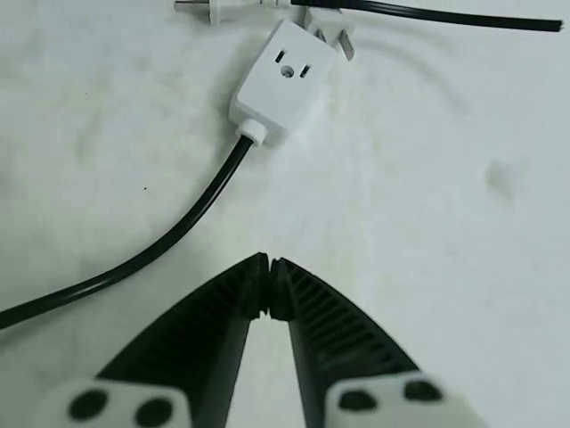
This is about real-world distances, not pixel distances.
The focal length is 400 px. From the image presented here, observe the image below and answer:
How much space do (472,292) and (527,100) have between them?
0.381 feet

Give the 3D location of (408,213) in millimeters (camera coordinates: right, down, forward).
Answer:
(59, 1, 185)

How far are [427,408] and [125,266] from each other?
0.362 feet

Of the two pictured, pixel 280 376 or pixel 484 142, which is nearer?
pixel 280 376

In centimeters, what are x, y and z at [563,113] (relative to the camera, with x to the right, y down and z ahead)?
(15.9, -5.4, 22.6)

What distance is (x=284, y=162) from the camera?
176 millimetres

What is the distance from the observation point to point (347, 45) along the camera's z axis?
0.187 m

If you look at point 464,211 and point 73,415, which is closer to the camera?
point 73,415

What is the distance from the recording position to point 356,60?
0.656ft

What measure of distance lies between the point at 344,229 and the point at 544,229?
4.22 inches

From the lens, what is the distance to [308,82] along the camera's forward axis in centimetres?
16.5

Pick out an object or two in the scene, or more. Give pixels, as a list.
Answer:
- black cord (230, 171)

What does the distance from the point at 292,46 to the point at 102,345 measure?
0.443 feet

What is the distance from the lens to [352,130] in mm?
189

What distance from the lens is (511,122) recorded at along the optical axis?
215 mm

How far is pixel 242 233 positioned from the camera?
163 mm

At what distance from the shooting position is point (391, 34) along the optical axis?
8.26 inches

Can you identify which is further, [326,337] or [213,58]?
[213,58]
